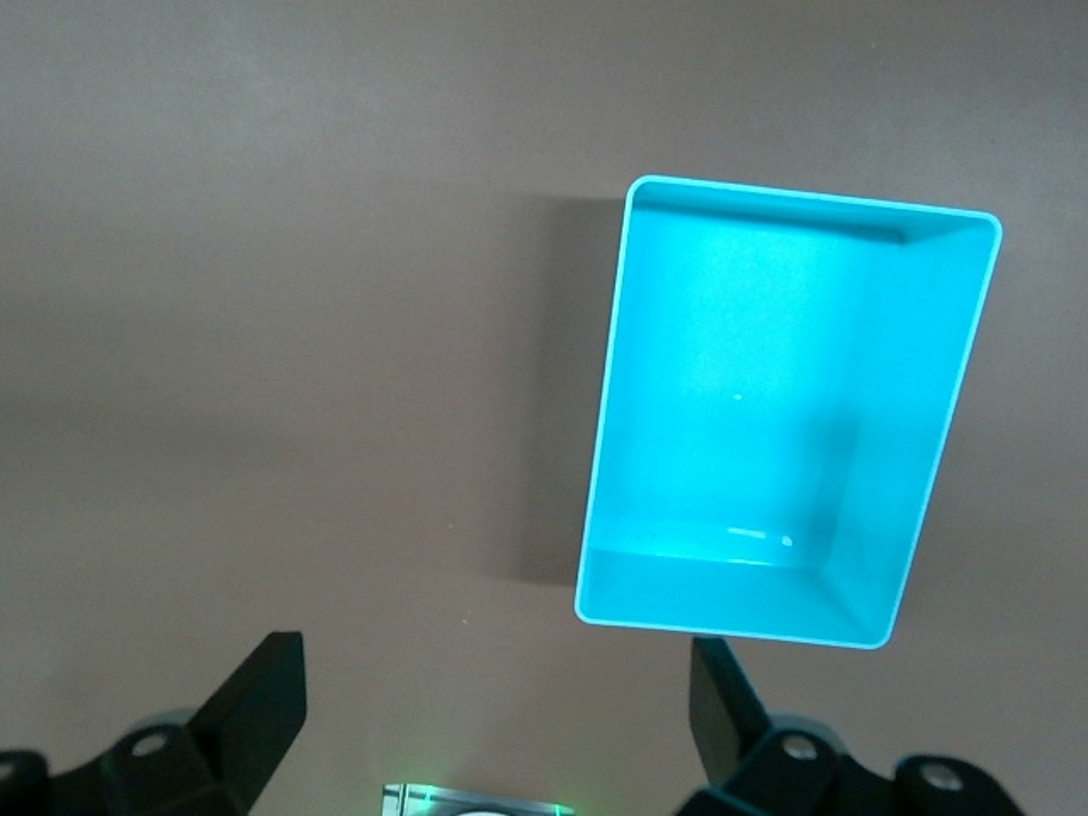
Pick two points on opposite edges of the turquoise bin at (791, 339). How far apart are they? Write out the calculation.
Actual size ~ 24.9 cm
Edge pixels: (603, 394), (945, 437)
Apparent size = sqrt((945 - 603)**2 + (437 - 394)**2) = 345 px
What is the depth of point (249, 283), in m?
0.53
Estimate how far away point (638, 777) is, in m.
0.66
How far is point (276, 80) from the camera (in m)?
0.49
